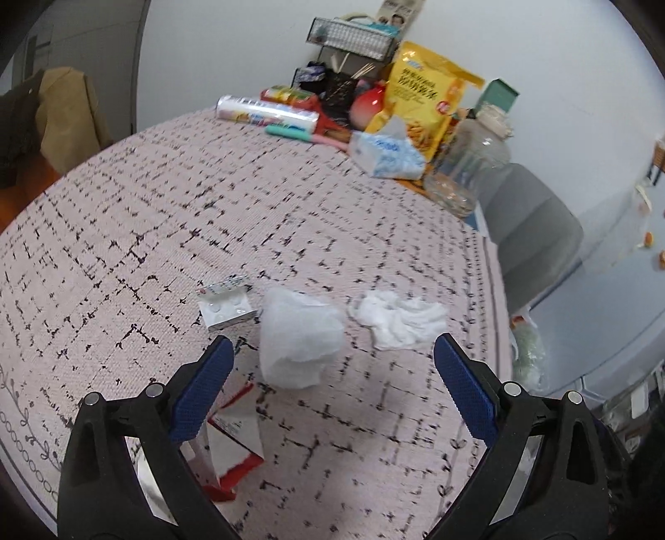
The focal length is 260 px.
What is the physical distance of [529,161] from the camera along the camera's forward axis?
2.125 ft

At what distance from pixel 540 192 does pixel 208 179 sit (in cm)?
88.7

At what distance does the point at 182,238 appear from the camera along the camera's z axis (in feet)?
0.717

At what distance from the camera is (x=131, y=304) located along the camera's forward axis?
0.160 metres

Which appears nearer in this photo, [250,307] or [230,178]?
[250,307]

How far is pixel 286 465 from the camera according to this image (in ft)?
0.430

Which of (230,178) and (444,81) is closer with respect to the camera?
(230,178)

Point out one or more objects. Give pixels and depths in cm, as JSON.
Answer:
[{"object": "torn red-and-white wrapper", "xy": [233, 448], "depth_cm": 12.7}, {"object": "tabletop", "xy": [124, 216], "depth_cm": 20.6}]

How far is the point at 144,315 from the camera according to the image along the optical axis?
0.525ft

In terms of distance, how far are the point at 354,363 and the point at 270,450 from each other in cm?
9.8

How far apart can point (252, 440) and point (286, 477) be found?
0.035 metres

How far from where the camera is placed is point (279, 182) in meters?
0.325

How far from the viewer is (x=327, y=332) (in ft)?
0.496

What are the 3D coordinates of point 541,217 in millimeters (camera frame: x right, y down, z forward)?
(633, -146, 568)

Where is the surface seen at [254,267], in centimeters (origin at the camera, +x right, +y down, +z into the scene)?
(-7.1, 0.1, 22.8)

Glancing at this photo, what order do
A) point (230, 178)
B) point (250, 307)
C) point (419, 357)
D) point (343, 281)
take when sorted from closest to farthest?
point (250, 307) → point (419, 357) → point (343, 281) → point (230, 178)

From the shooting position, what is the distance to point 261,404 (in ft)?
0.507

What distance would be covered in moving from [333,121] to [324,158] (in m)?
0.260
